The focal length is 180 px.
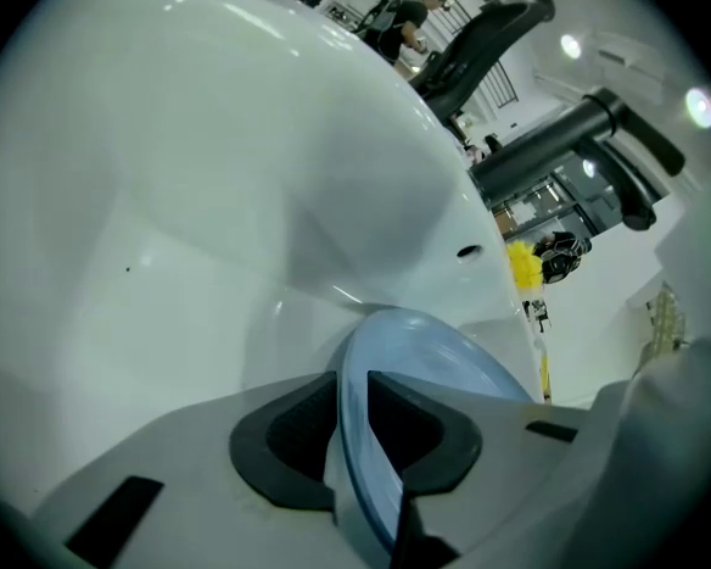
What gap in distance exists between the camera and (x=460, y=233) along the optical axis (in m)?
0.123

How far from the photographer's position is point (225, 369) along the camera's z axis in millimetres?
76

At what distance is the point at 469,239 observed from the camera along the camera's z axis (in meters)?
0.129

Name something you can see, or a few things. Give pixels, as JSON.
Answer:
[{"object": "plate", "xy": [437, 356]}]

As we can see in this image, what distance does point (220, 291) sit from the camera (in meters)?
0.087

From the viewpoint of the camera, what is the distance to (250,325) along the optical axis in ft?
0.300

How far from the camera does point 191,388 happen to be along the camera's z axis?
62 millimetres

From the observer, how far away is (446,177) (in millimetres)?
92

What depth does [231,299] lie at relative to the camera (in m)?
0.089
